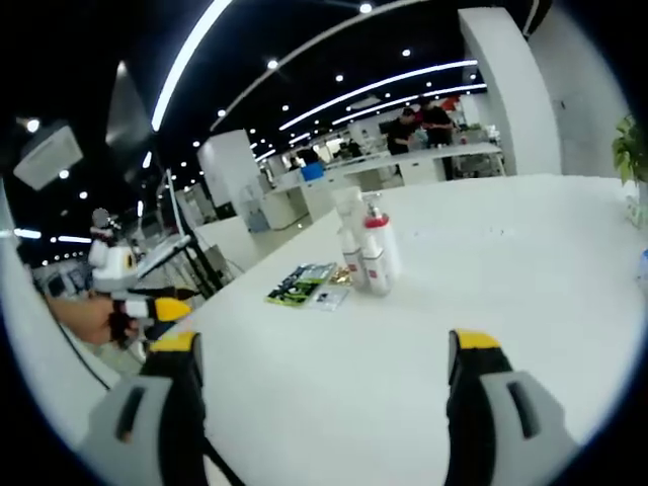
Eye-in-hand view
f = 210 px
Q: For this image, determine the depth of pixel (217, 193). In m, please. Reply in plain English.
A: The estimated depth of pixel (217, 193) from the camera is 4.37 m.
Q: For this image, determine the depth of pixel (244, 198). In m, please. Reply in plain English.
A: The estimated depth of pixel (244, 198) from the camera is 4.34 m.
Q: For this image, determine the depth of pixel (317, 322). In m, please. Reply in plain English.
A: The estimated depth of pixel (317, 322) from the camera is 0.34 m.
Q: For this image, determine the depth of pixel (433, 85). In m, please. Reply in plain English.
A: The estimated depth of pixel (433, 85) from the camera is 4.12 m.
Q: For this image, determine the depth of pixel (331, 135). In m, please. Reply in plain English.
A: The estimated depth of pixel (331, 135) from the camera is 5.19 m.
